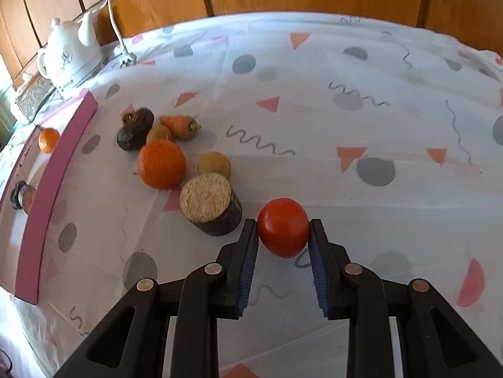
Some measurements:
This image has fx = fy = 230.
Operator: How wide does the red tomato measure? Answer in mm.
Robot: Somewhere near 29 millimetres.
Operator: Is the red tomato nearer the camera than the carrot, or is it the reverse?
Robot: It's the red tomato.
